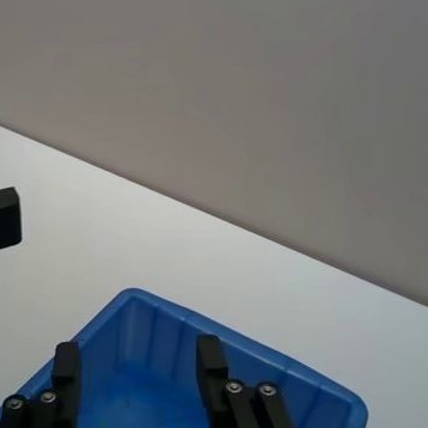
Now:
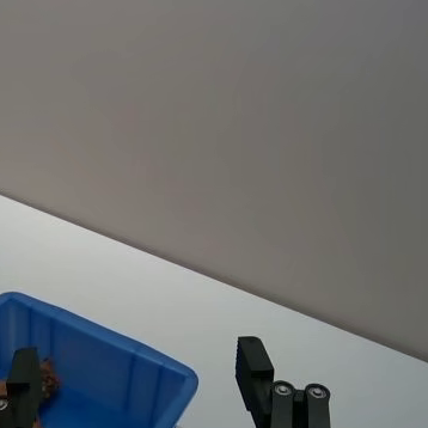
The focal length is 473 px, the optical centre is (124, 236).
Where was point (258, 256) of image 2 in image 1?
[389, 243]
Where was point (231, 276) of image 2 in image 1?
[351, 263]
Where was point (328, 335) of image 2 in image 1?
out of view
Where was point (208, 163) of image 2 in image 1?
[339, 135]
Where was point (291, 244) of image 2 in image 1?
out of view
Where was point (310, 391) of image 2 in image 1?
on the gripper
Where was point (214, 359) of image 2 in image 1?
[347, 364]
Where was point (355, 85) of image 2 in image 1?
out of view
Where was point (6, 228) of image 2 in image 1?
[95, 200]
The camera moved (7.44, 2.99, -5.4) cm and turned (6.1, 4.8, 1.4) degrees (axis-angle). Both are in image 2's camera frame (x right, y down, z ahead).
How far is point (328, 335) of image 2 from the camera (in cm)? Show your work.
In image 1: out of view, so can't triangulate
Estimated depth ≈ 50.8 cm
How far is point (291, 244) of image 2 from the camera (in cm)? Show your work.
In image 1: out of view, so can't triangulate
Estimated depth ≈ 52.3 cm
